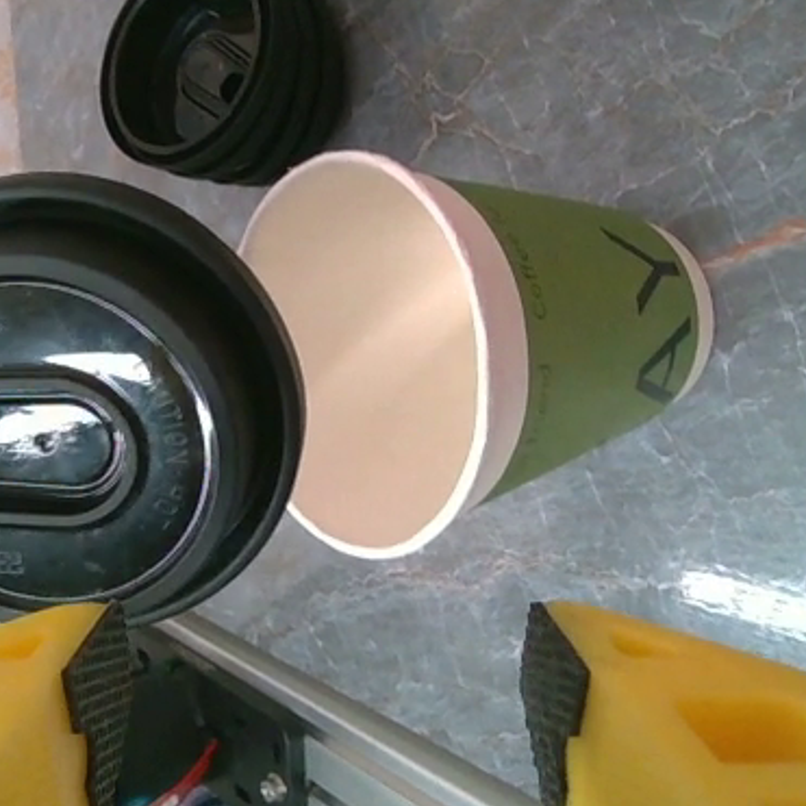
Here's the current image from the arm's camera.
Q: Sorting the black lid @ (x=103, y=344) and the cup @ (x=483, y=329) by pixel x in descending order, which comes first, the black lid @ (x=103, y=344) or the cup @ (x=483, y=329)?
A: the cup
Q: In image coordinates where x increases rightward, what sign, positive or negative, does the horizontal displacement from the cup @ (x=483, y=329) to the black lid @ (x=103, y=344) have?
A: negative
